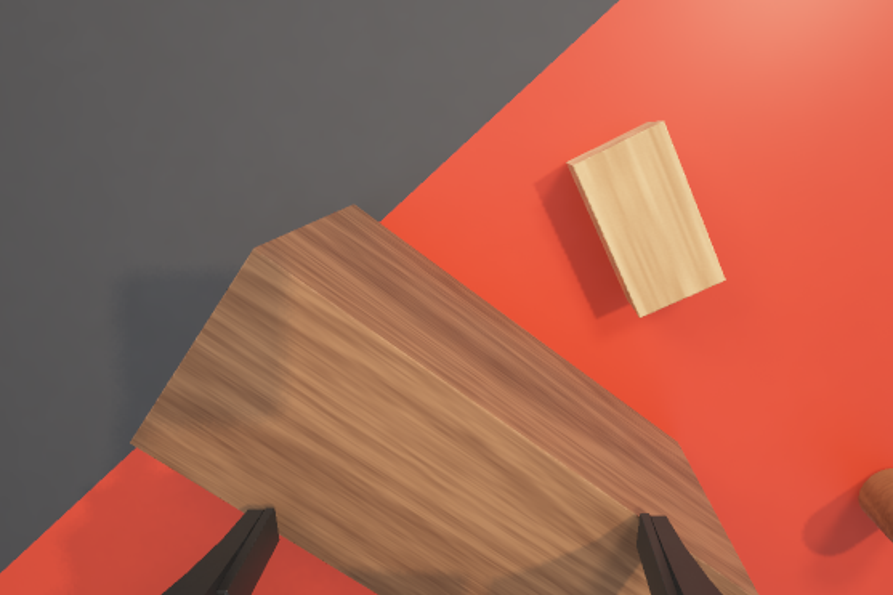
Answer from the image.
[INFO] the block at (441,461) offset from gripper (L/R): Left: 0.004 meters
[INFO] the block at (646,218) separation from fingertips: 0.106 meters
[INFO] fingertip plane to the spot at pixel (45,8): 0.092 meters
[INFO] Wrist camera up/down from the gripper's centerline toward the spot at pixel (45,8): Up
